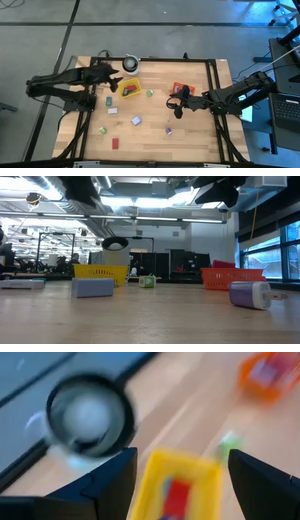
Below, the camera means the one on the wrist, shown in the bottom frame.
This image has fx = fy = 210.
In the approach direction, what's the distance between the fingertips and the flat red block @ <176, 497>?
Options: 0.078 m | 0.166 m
0.166 m
